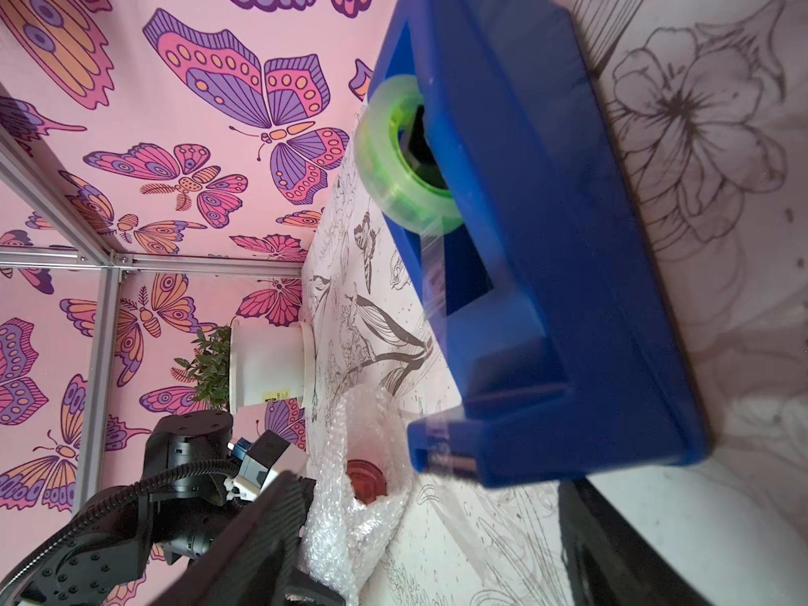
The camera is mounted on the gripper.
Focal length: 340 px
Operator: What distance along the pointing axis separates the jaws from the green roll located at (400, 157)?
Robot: 42 millimetres
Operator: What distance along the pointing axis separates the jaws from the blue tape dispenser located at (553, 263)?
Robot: 20 millimetres
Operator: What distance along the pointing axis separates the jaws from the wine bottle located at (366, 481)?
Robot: 107 millimetres
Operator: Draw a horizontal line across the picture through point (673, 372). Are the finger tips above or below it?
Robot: Below
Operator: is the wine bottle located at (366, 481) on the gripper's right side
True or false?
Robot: False
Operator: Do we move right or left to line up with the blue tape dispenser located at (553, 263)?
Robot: Right
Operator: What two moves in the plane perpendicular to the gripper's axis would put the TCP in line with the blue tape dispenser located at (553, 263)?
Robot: Right 32 millimetres, up 56 millimetres
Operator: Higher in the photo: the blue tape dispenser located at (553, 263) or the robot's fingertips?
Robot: The blue tape dispenser located at (553, 263)
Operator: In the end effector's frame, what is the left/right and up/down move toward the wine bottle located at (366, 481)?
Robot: Left 46 millimetres, down 140 millimetres
